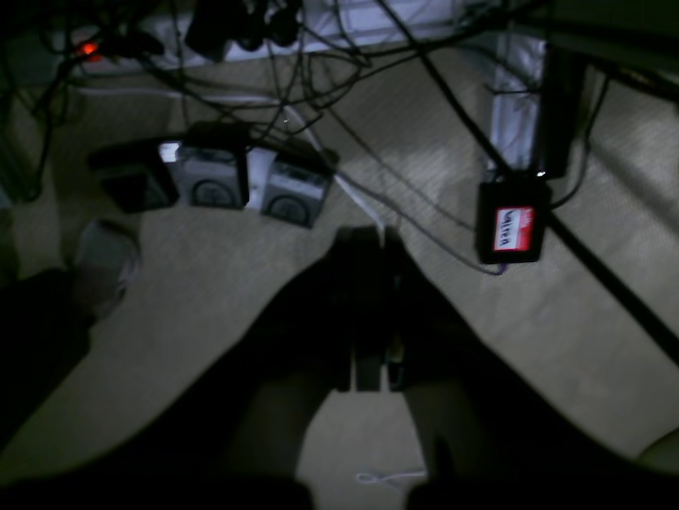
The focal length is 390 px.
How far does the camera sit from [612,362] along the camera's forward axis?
29.74 inches

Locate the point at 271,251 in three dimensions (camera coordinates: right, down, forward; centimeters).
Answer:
(-11.9, -0.5, 68.8)

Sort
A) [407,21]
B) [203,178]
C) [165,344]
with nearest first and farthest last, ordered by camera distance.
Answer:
1. [407,21]
2. [203,178]
3. [165,344]

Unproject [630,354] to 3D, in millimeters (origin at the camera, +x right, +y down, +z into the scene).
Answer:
(593, 202, 739)

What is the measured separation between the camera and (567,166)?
52.5cm

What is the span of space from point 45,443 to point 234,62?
120.0cm

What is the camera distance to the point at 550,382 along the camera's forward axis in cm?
80.5

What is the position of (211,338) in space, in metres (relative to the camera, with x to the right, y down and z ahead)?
(-0.266, 0.175, 0.819)

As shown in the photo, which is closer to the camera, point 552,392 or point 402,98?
point 402,98

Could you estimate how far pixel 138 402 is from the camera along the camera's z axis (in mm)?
973

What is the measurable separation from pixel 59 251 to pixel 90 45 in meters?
0.42

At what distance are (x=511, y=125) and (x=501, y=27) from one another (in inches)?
4.91

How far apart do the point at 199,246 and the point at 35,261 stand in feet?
1.12

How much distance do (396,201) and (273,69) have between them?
262mm

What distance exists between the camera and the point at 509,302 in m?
0.71

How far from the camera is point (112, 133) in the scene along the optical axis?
59.6 cm

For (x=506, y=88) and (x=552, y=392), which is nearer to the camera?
(x=506, y=88)

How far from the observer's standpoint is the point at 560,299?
692mm

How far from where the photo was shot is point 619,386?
2.587 ft

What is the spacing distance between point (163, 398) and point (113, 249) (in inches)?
17.18

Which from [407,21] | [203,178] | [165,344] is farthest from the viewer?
[165,344]

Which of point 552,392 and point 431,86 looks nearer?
point 431,86

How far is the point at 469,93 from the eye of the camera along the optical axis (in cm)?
51.0
